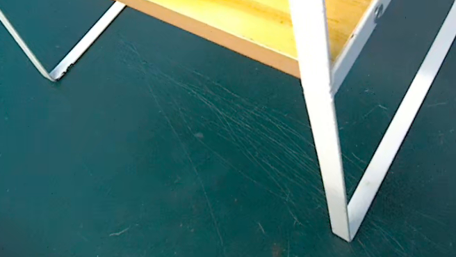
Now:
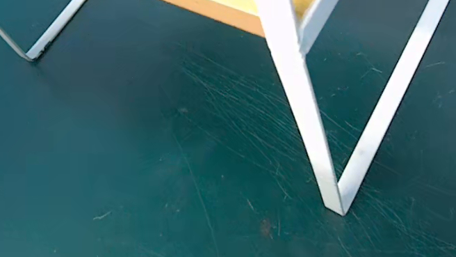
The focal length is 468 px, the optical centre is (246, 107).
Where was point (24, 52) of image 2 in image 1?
[48, 73]
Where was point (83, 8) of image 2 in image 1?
[105, 33]
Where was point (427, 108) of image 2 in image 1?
[428, 145]
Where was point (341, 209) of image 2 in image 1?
[348, 235]
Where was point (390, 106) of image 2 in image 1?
[394, 142]
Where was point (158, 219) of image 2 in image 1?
[173, 238]
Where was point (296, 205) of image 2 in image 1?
[305, 230]
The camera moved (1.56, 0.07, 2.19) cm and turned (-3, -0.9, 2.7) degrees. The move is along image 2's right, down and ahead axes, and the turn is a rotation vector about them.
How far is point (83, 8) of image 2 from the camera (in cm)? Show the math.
Match in image 1: (105, 33)
Lens distortion: small, but non-square pixels can throw off triangulation
Depth ~ 42.2 cm
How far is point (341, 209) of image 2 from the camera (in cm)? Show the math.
Match in image 1: (348, 235)
Lens distortion: small, but non-square pixels can throw off triangulation
Depth ~ 27.0 cm
